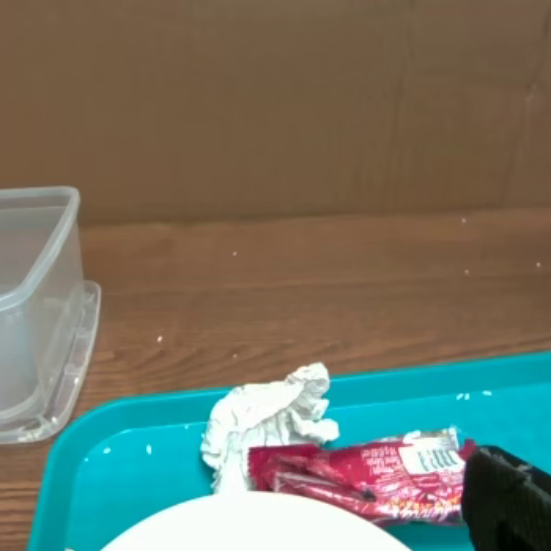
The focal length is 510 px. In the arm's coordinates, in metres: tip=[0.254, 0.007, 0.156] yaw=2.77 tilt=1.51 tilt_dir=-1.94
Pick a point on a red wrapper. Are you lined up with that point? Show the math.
Red wrapper: at (389, 479)
Spot straight below the gripper: below the picture
Offset right in the picture ≈ 0.086 m
Offset up in the picture ≈ 0.120 m
Picture right, in the arm's axes = (cos(yaw), sin(yaw)) = (cos(2.77), sin(2.77)) = (-0.932, 0.363)
Picture up, in the arm's axes = (-sin(yaw), cos(yaw)) = (-0.363, -0.932)
Move = offset right × picture right + offset up × picture up = 0.086 × (-0.932, 0.363) + 0.120 × (-0.363, -0.932) = (-0.124, -0.081) m
Target = tip + move = (0.254, 0.007) + (-0.124, -0.081) = (0.130, -0.074) m
Length of the move = √((-0.124)² + (-0.081)²) = 0.148 m
Lined up (within 0.02 m)? 0.148 ≥ 0.02, so no
